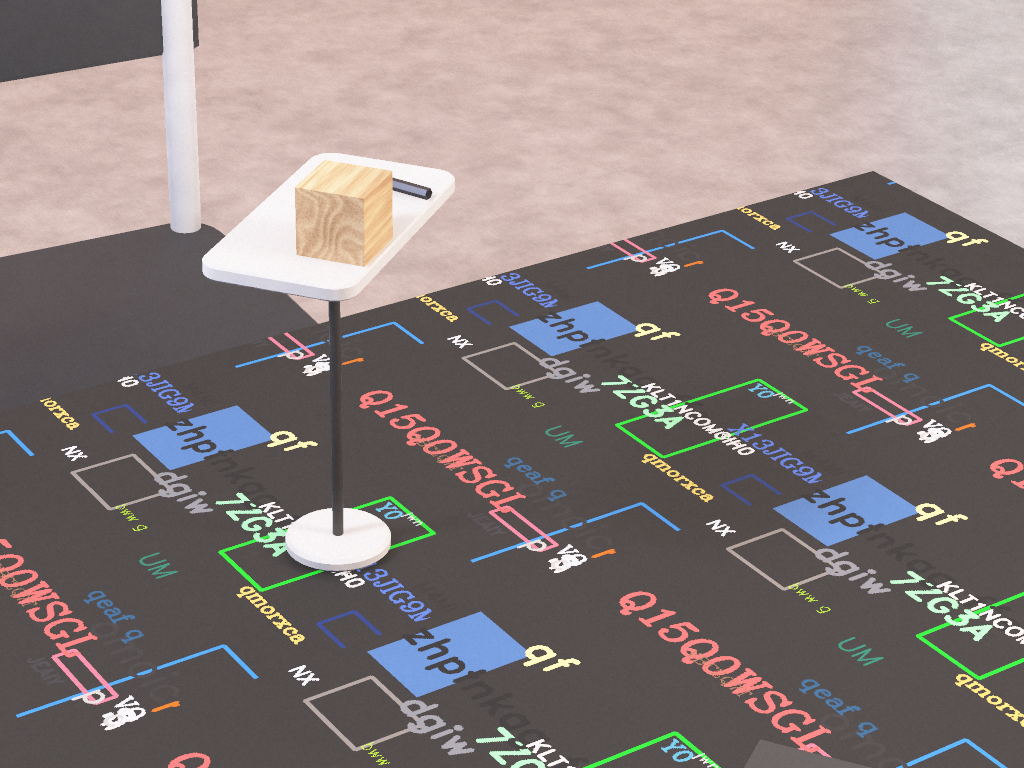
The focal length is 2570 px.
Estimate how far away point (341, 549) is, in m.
1.383
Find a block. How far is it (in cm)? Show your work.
Location: (344, 213)
Endpoints: (344, 163), (344, 262)
Size in pixels = 262 - 163 = 99 px
Real size ≈ 5.1 cm
Depth = focal length × real size / size in pixels = 2570 × 5.1 / 99 = 132.4 cm
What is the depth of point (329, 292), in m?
1.237
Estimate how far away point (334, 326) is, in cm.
133.5
